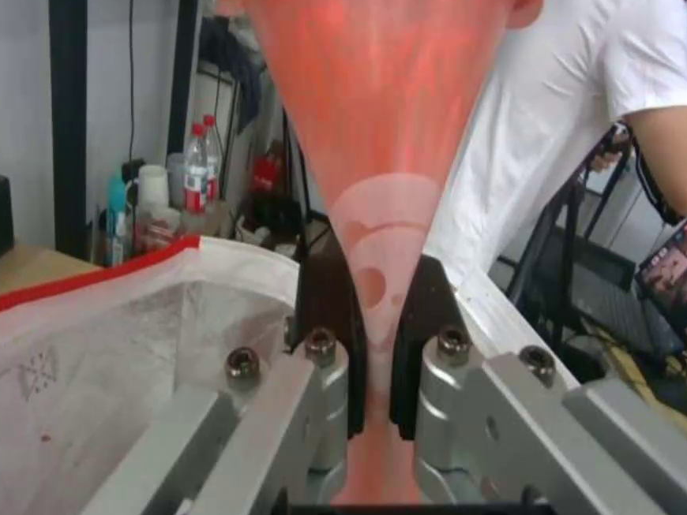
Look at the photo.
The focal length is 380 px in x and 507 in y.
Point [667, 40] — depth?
67.6 cm.
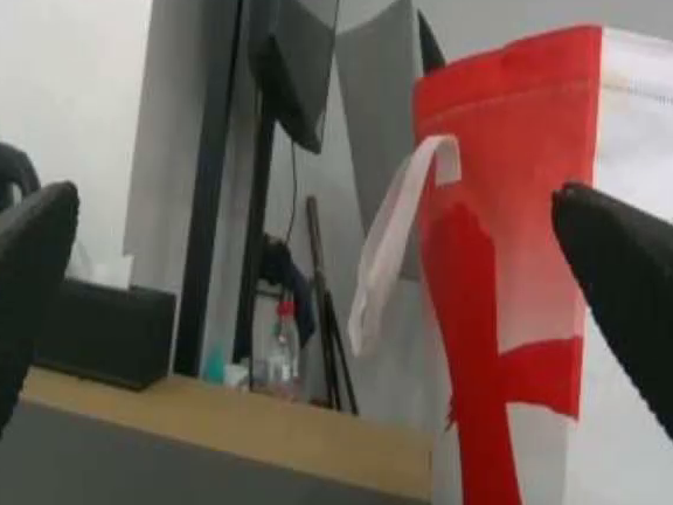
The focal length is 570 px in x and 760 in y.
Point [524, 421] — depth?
32.0 cm.
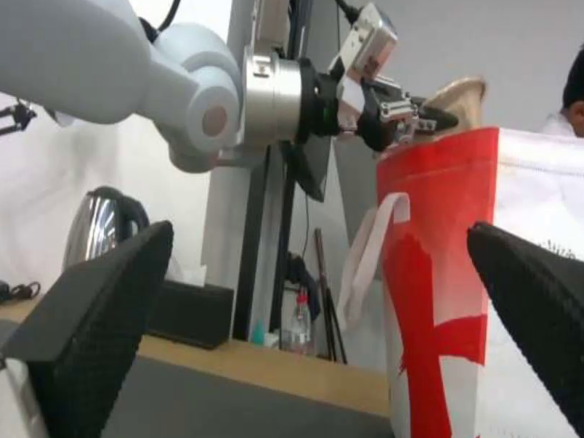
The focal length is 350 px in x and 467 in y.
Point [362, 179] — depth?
183.8 cm.
